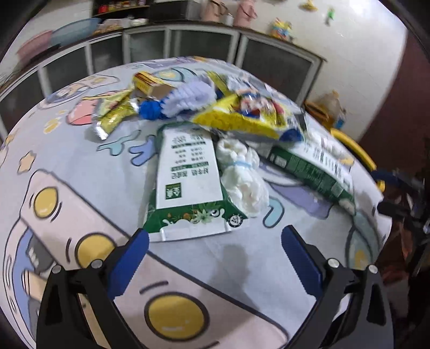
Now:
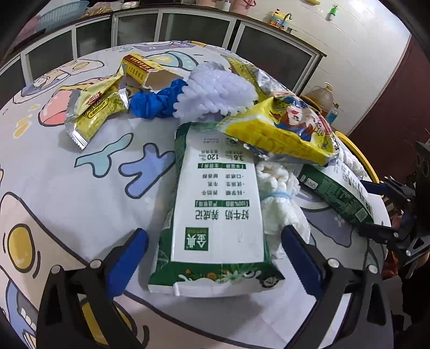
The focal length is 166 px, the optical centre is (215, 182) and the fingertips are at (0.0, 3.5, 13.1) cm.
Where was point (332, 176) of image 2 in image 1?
[300, 155]
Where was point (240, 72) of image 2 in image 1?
[215, 81]
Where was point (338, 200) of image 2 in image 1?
[309, 176]
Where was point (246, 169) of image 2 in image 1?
[205, 144]
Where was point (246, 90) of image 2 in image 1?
[207, 92]
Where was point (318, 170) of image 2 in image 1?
[285, 149]
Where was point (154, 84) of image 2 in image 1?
[156, 95]
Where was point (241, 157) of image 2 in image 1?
[201, 137]
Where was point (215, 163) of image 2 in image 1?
[183, 143]
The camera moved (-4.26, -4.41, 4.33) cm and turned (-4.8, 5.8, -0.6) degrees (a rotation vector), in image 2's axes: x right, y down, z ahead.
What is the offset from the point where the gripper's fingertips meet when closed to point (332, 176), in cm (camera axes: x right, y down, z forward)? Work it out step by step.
Same point in image 1: (300, 155)
Lens distortion: too large to triangulate
Depth by eye ≈ 15.2 cm
Right of the camera ≈ 13.2 cm
Down from the camera ≈ -0.7 cm
From the fingertips = (right, down, depth) - fingertips = (13.2, -0.7, 15.2) - (0.0, 3.5, 13.1) = (13.2, -4.2, 2.1) cm
Between the fingers? no
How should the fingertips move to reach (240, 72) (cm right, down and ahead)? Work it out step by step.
Same point in image 1: (215, 81)
Lens distortion: too large to triangulate
Depth by eye ≈ 13.6 cm
Right of the camera ≈ 2.5 cm
Down from the camera ≈ -10.9 cm
From the fingertips = (right, down, depth) - fingertips = (2.5, -10.9, 13.6) - (0.0, 3.5, 13.1) = (2.5, -14.4, 0.5) cm
Between the fingers? no
